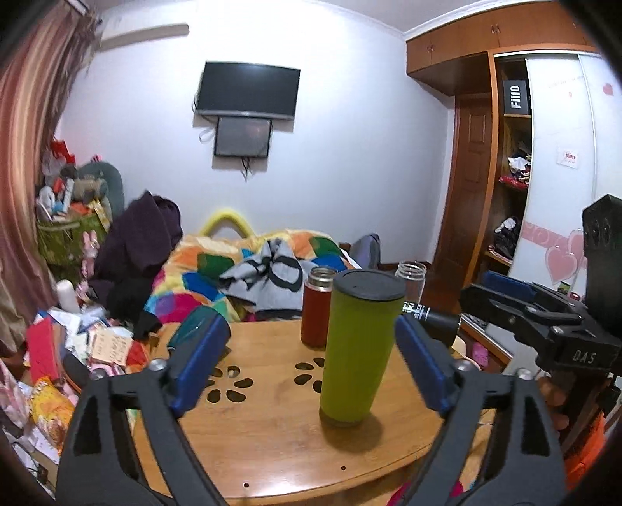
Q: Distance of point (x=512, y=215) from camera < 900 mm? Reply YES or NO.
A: NO
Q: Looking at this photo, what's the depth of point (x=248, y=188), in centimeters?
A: about 174.0 cm
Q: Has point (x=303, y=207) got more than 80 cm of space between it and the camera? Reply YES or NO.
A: YES
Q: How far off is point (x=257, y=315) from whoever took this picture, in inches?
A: about 21.6 in
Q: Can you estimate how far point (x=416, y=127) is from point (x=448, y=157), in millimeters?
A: about 547 mm
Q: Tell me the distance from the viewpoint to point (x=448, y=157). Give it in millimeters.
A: about 2187 mm
